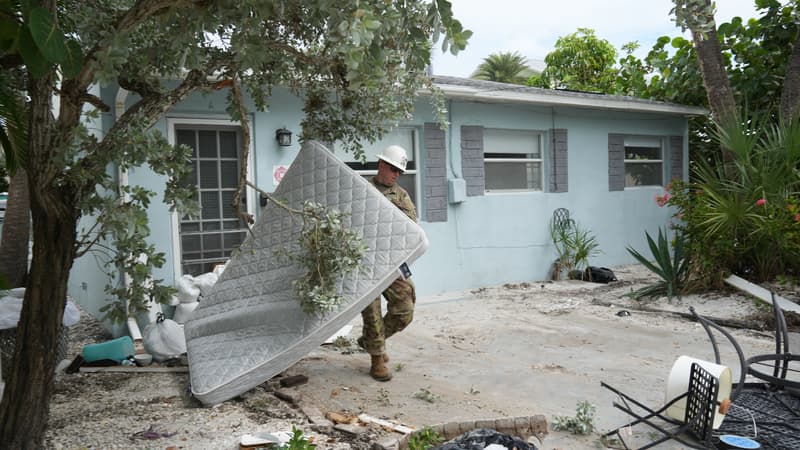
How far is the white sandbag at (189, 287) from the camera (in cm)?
638.7
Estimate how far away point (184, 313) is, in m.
6.32
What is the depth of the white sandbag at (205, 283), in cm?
652.3
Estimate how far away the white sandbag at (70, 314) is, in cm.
502.9
